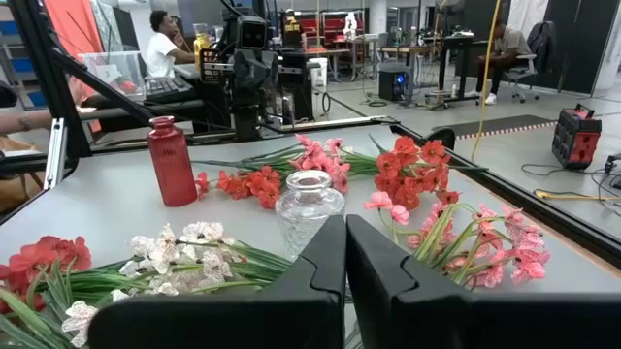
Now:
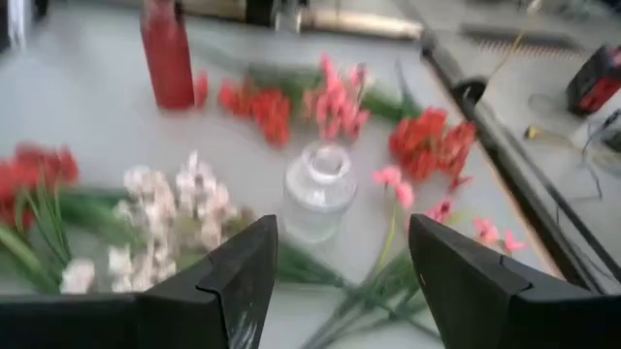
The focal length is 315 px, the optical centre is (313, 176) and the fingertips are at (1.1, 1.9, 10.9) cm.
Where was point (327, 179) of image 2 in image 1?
[312, 188]
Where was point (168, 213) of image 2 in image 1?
[171, 260]
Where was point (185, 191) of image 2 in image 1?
[189, 246]
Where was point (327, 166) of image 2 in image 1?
[309, 181]
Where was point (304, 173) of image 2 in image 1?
[290, 195]
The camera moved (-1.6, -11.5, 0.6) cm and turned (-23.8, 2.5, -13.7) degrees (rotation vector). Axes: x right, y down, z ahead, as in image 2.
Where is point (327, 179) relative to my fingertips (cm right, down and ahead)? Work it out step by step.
Same point in image 1: (312, 188)
Lens distortion: small
Corrected for the turn = (312, 188) rotated by (23.8, -2.5, 13.7) degrees = (311, 50)
Shift in y = 50 − 179 = -129 px
Pixels from centre = 50 − 176 = -126 px
Depth = (focal length × move down − pixels from centre × move ahead) / shift = (315 × (-11.5) − (-126) × 0.6) / (-129) = (-3622.5 − (-75.6)) / (-129) = -3546.9 / (-129) = 27.5 cm
Right of the camera = (x − centre x) × depth / focal length = (327 − 313) × 27.5 / 315 = 1.2 cm
Down from the camera = (y − centre y) × depth / focal length = (179 − 176) × 27.5 / 315 = 0.3 cm
Offset = (right, down, depth) − fingertips = (1.2, 0.3, 27.5) − (1.1, 1.9, 10.9) = (0.1, -1.6, 16.6) cm
Between the fingers? no
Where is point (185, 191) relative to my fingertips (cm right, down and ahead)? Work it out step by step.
Same point in image 1: (189, 246)
Lens distortion: small
Corrected for the turn = (189, 246) rotated by (23.8, -2.5, 13.7) degrees = (173, 80)
Shift in y = 80 − 191 = -111 px
Pixels from centre = 80 − 176 = -96 px
Depth = (focal length × move down − pixels from centre × move ahead) / shift = (315 × (-11.5) − (-96) × 0.6) / (-111) = (-3622.5 − (-57.6)) / (-111) = -3564.9 / (-111) = 32.1 cm
Right of the camera = (x − centre x) × depth / focal length = (185 − 313) × 32.1 / 315 = -13.0 cm
Down from the camera = (y − centre y) × depth / focal length = (191 − 176) × 32.1 / 315 = 1.5 cm
Offset = (right, down, depth) − fingertips = (-13.0, 1.5, 32.1) − (1.1, 1.9, 10.9) = (-14.1, -0.4, 21.2) cm
Between the fingers? no
